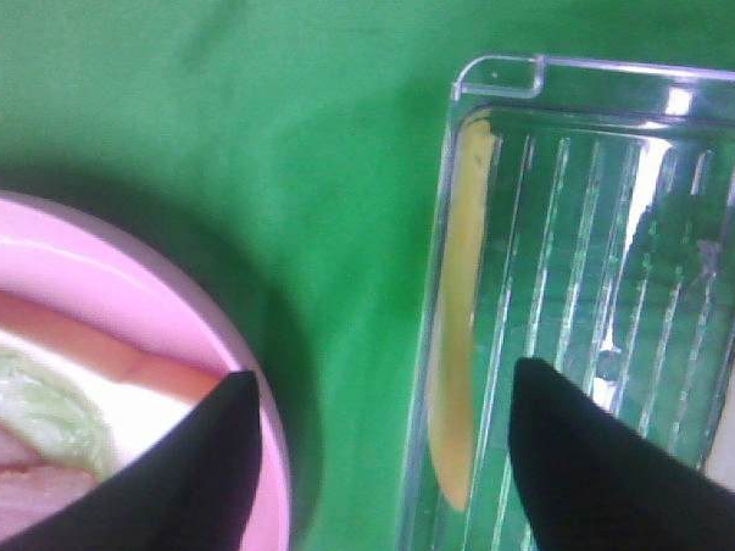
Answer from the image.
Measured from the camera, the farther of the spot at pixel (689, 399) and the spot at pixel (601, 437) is the spot at pixel (689, 399).
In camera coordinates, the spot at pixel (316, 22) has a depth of 19.7 cm.
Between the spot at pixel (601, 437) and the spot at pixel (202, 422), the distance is 5.9 cm.
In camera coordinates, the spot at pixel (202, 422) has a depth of 9.6 cm.
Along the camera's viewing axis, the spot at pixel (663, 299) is 21.1 cm out.
